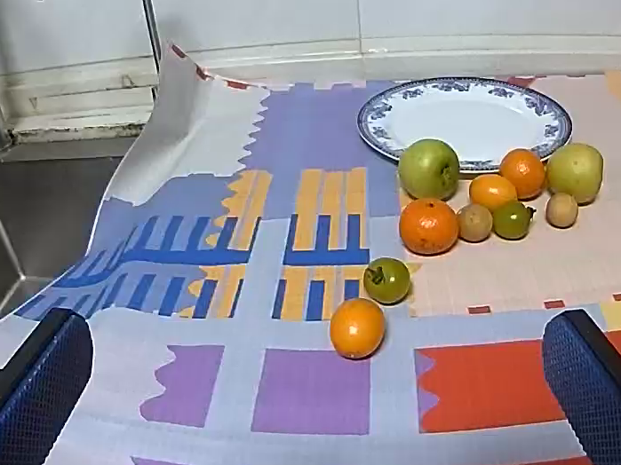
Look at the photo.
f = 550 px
(1) Now determine: the plate at (483, 118) or the round orange fruit at (429, 230), which is farther from the camera?
1) the plate
2) the round orange fruit
Solution: 1
(2) How wide should I open the fingers to get around the round orange fruit at (429, 230)?
1) 2.1 centimeters
2) 1.1 centimeters
3) 0.6 centimeters
4) 4.2 centimeters
Solution: 4
(3) Work out how far the yellow-green fruit at (577, 169) is from the camera's viewpoint.
1) 71.7 centimeters
2) 39.2 centimeters
Solution: 2
(4) Please tell me the depth of the patterned cloth as seen from the camera.
1) 15.9 centimeters
2) 10.2 centimeters
3) 6.6 centimeters
4) 24.6 centimeters
Solution: 4
